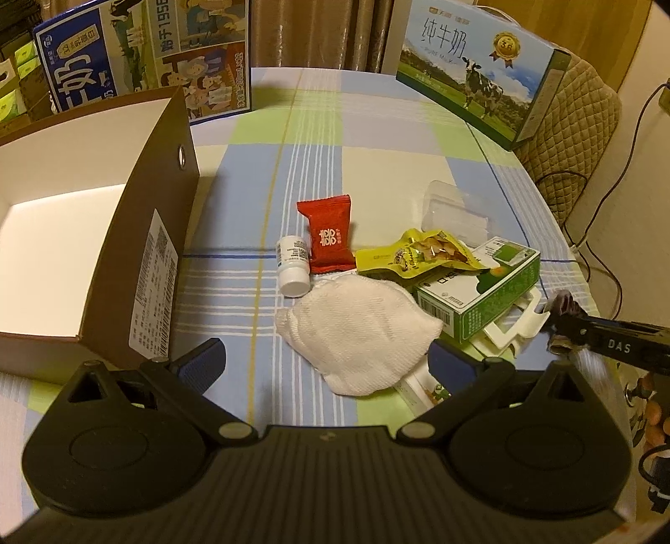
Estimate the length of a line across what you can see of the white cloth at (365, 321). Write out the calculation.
True span: about 7.8 cm
Edge pixels: (315, 368), (402, 287)
Span in the image = sqrt((402 - 315)^2 + (368 - 287)^2) = 119 px
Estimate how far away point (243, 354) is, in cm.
22.3
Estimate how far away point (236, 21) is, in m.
0.287
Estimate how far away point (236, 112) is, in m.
0.405
